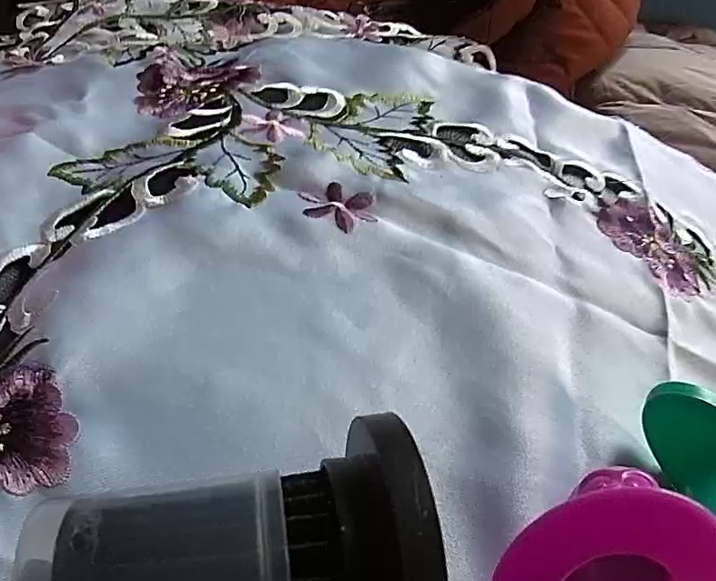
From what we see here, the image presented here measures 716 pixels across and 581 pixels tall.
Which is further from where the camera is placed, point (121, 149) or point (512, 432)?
point (121, 149)

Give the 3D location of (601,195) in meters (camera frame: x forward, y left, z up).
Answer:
(0.253, -0.119, 0.051)

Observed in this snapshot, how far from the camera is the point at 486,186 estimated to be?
231 mm

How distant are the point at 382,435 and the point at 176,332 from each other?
0.276 ft

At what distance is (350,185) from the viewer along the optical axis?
0.688 ft

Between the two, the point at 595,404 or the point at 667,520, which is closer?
the point at 667,520

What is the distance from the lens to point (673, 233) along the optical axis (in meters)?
0.250

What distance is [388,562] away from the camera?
0.225 feet

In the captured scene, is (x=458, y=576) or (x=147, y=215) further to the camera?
(x=147, y=215)

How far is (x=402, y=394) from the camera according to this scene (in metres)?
0.149

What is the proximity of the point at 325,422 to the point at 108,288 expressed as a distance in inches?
2.94

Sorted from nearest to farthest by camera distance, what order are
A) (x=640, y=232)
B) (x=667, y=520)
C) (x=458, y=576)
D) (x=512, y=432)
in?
1. (x=667, y=520)
2. (x=458, y=576)
3. (x=512, y=432)
4. (x=640, y=232)

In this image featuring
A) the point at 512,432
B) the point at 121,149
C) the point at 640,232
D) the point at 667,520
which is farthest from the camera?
the point at 640,232

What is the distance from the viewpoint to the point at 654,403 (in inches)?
5.74

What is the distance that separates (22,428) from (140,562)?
70mm

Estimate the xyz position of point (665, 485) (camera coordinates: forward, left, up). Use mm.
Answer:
(149, -100, -52)

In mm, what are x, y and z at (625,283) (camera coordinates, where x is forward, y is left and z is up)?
(211, -110, 9)

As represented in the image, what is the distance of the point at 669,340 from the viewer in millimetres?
195

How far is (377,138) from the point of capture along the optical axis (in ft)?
0.790

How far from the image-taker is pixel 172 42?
30.0 cm

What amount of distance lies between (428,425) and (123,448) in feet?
0.257

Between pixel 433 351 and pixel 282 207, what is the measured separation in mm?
73

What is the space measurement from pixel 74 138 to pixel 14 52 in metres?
0.138
